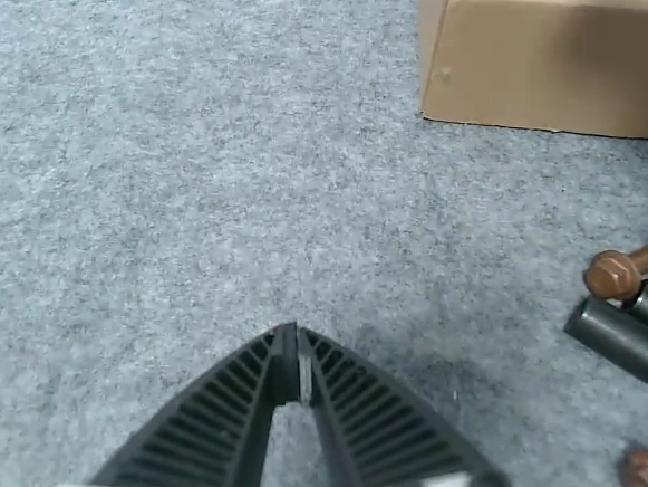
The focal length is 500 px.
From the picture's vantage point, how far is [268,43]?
0.288 metres

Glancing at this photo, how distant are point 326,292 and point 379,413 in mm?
111

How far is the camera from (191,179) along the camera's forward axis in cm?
23.4

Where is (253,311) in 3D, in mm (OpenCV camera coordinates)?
(-28, 27, 199)

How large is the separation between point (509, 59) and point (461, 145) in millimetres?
44

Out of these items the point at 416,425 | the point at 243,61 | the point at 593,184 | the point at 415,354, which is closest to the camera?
the point at 416,425

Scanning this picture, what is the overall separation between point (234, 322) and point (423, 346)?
7.4 centimetres

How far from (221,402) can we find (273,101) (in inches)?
7.66

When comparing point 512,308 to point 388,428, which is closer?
point 388,428

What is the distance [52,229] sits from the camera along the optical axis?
21.7 centimetres

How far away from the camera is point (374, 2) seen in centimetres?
31.2

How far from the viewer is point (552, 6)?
20.0 cm

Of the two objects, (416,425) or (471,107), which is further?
(471,107)

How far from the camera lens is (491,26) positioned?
21.0 cm

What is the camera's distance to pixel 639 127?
24.6 centimetres

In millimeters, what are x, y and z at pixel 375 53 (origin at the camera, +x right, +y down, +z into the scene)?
(29, -107, 286)

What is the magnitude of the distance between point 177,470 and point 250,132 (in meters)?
0.192

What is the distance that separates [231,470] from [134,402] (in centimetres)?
11.1

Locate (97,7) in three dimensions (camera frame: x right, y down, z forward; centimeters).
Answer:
(-13.4, -13.9, 30.2)

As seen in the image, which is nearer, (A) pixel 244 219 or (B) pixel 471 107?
(A) pixel 244 219

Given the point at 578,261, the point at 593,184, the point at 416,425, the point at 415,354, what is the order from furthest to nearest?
1. the point at 593,184
2. the point at 578,261
3. the point at 415,354
4. the point at 416,425

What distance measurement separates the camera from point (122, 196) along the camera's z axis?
0.227 m

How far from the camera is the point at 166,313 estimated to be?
198 millimetres
